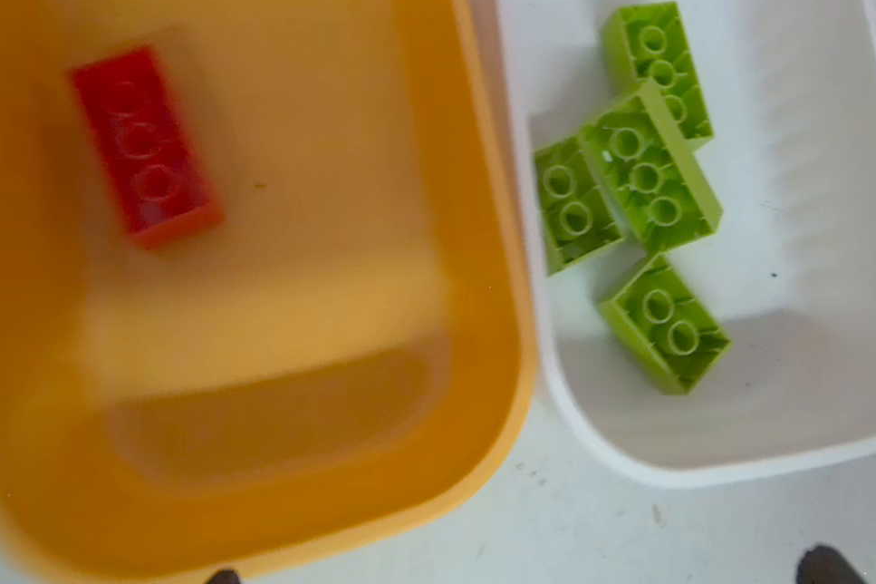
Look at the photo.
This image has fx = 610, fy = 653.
<question>To turn away from the single red brick near (x=147, y=148), should the wrist camera pan right or left?</question>
<answer>right</answer>
<question>If you had to point to where the single red brick near (x=147, y=148) is, would you point right or left of centre?</question>
<answer>left</answer>
